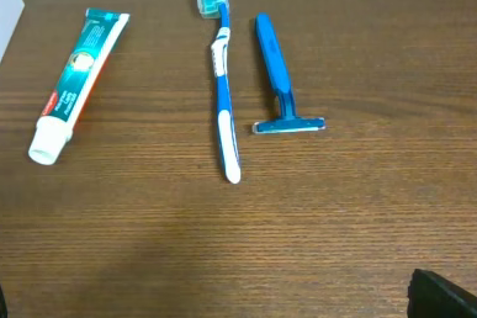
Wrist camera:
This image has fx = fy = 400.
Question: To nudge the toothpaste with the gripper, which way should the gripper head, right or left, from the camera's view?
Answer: left

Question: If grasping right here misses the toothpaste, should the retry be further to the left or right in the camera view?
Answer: left

